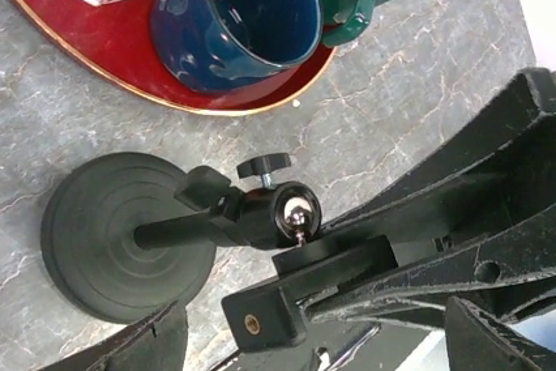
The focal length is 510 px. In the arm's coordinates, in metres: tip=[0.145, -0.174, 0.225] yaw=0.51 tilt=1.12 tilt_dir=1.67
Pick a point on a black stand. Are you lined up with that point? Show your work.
Black stand: at (114, 280)
Going straight down, the gripper lands at: (232, 304)
Error right in the picture ≈ 0.009 m, after correcting for the viewing angle (in raw pixels, the point is left of the landing spot)
Error up in the picture ≈ 0.012 m
Picture right, in the arm's axes = (cos(yaw), sin(yaw)) = (cos(0.51), sin(0.51)) = (0.873, 0.488)
Picture up, in the arm's axes = (-sin(yaw), cos(yaw)) = (-0.488, 0.873)
Move = error right × picture right + error up × picture up = 0.009 × (0.873, 0.488) + 0.012 × (-0.488, 0.873) = (0.002, 0.015) m
New position = tip + move = (0.145, -0.174) + (0.002, 0.015) = (0.147, -0.159) m
Distance to move = √(0.002² + 0.015²) = 0.015 m
Lined up (within 0.02 m)? 0.015 < 0.02, so yes
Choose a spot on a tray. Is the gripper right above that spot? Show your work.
Tray: at (108, 38)
Going straight down, the gripper lands at: (232, 304)
Error right in the picture ≈ 0.001 m
Error up in the picture ≈ 0.168 m
Picture right, in the arm's axes = (cos(yaw), sin(yaw)) = (cos(0.51), sin(0.51)) = (0.873, 0.488)
Picture up, in the arm's axes = (-sin(yaw), cos(yaw)) = (-0.488, 0.873)
Move = error right × picture right + error up × picture up = 0.001 × (0.873, 0.488) + 0.168 × (-0.488, 0.873) = (-0.081, 0.147) m
New position = tip + move = (0.145, -0.174) + (-0.081, 0.147) = (0.064, -0.027) m
Distance to move = √((-0.081)² + 0.147²) = 0.168 m
Lined up (within 0.02 m)? 0.168 ≥ 0.02, so no
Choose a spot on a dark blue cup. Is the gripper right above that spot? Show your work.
Dark blue cup: at (265, 32)
Going straight down, the gripper lands at: (232, 304)
Error right in the picture ≈ 0.104 m
Error up in the picture ≈ 0.194 m
Picture right, in the arm's axes = (cos(yaw), sin(yaw)) = (cos(0.51), sin(0.51)) = (0.873, 0.488)
Picture up, in the arm's axes = (-sin(yaw), cos(yaw)) = (-0.488, 0.873)
Move = error right × picture right + error up × picture up = 0.104 × (0.873, 0.488) + 0.194 × (-0.488, 0.873) = (-0.004, 0.220) m
New position = tip + move = (0.145, -0.174) + (-0.004, 0.220) = (0.141, 0.046) m
Distance to move = √((-0.004)² + 0.220²) = 0.220 m
Lined up (within 0.02 m)? 0.220 ≥ 0.02, so no
